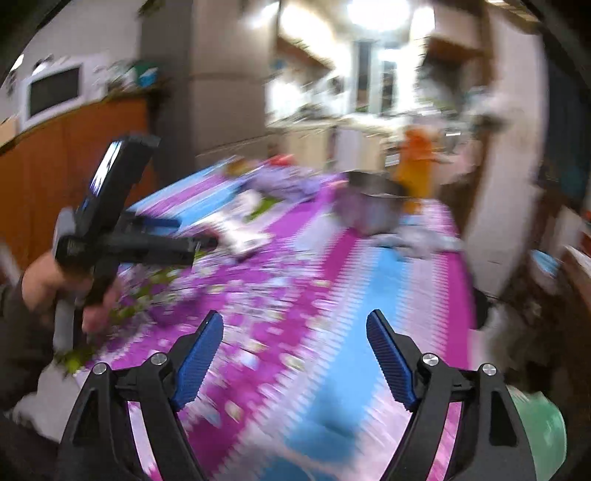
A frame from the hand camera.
**Question:** Measure how far pixel <116, 323> and the tablecloth @ <369, 296> are from each other. Answer in a sentence.
**Answer:** The estimated distance from the tablecloth @ <369, 296> to pixel <116, 323> is 33.4 cm.

**Question:** Tell me the distance from the camera to the tablecloth @ <369, 296>. Answer in a sentence.
**Answer:** The distance between the lens and the tablecloth @ <369, 296> is 27.9 cm.

**Question:** Tell me the distance from the viewpoint to pixel <277, 81>. Answer in a sentence.
**Answer:** From the lens, pixel <277, 81> is about 207.5 cm away.

**Question:** Could you estimate how far pixel <254, 361> is from the camera? Answer in a sentence.
**Answer:** From where the picture was taken, pixel <254, 361> is about 20.4 cm away.

**Question:** What's the depth to pixel <476, 295>? Answer in a sentence.
**Answer:** Pixel <476, 295> sits 110.2 cm from the camera.

